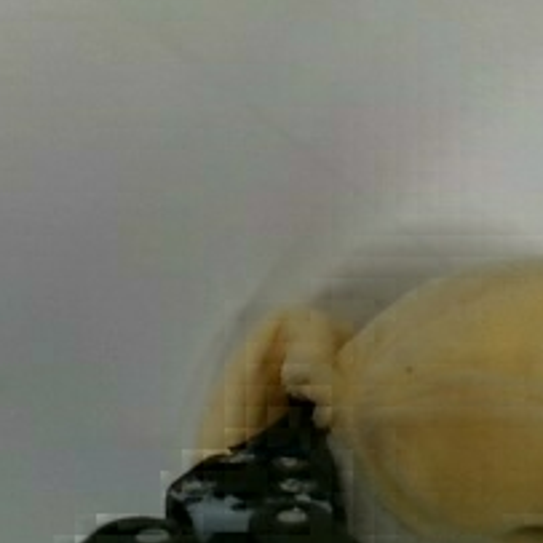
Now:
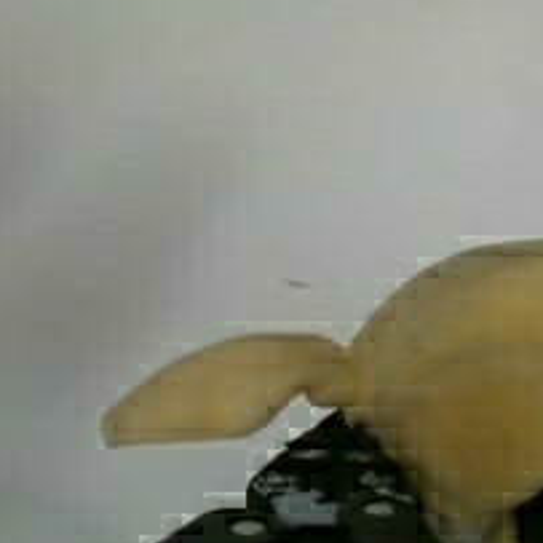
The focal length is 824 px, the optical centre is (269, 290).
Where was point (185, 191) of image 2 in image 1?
out of view
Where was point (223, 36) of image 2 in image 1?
out of view
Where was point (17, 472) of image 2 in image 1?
out of view
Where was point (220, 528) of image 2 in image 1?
on the gripper
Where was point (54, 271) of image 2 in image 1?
out of view
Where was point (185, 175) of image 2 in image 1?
out of view
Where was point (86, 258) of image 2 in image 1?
out of view
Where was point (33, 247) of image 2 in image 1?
out of view
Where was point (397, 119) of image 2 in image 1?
out of view
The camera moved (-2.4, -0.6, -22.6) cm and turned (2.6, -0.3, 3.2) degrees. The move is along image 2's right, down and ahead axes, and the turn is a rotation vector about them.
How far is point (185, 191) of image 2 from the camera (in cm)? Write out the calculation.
In image 1: out of view, so can't triangulate
Estimated depth ≈ 37.3 cm
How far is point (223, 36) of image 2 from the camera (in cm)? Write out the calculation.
In image 1: out of view, so can't triangulate
Estimated depth ≈ 37.2 cm
